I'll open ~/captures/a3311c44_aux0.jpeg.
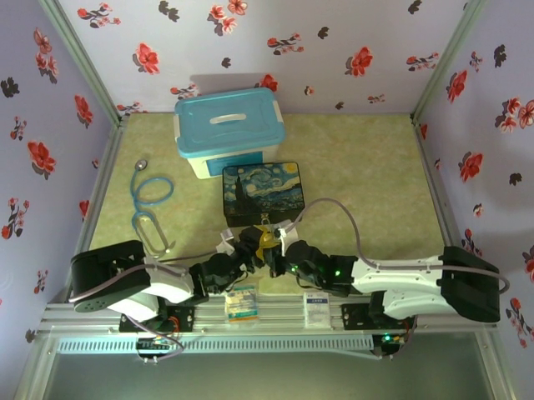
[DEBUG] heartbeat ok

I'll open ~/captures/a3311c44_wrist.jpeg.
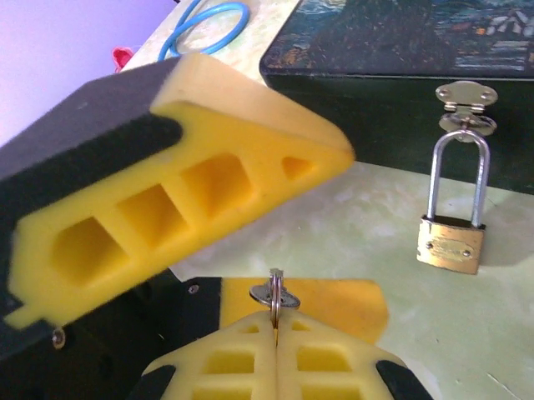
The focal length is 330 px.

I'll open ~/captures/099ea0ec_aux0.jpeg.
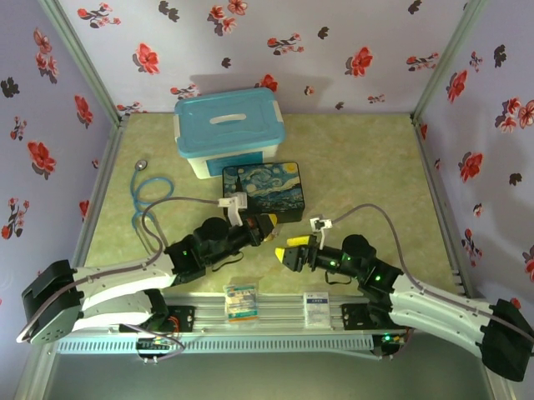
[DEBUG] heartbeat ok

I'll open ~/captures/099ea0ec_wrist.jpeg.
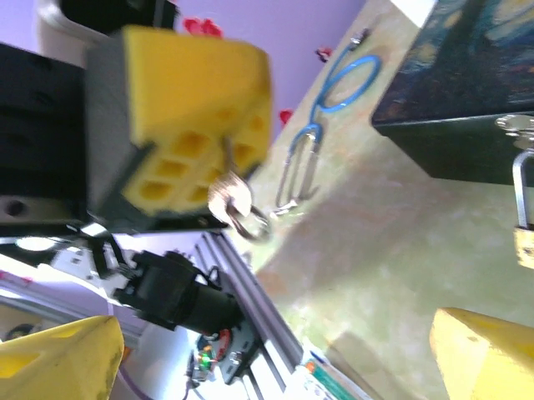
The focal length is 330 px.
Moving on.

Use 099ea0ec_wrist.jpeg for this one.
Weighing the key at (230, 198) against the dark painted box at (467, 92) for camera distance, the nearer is the key.
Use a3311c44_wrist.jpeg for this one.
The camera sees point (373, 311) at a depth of 102 millimeters.
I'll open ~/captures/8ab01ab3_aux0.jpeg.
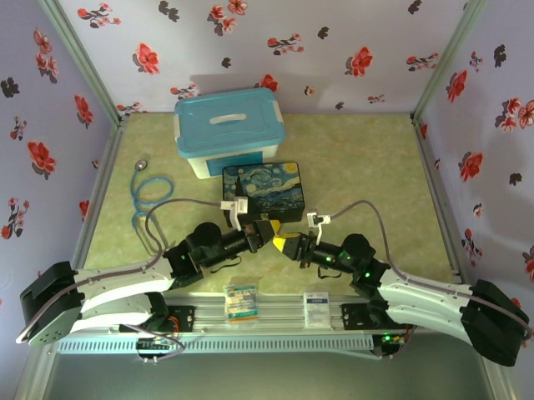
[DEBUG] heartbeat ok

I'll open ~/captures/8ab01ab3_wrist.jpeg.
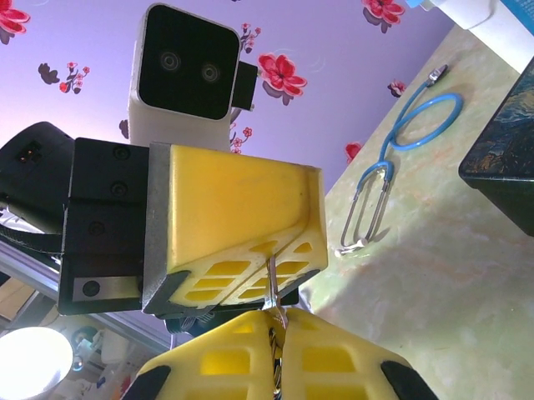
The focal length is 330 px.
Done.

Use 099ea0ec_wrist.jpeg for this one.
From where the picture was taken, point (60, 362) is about 69 millimeters away.
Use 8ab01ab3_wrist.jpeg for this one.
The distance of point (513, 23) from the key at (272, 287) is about 390 millimeters.
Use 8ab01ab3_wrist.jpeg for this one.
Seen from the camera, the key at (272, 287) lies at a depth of 90 millimeters.
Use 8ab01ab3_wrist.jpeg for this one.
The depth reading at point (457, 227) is 338 millimeters.
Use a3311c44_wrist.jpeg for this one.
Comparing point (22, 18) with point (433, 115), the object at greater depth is point (22, 18).
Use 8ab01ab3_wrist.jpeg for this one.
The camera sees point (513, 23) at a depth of 320 millimeters.
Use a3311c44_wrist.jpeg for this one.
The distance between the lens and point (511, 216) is 177 millimeters.
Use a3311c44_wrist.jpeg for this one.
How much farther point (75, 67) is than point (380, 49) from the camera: 389 millimeters.
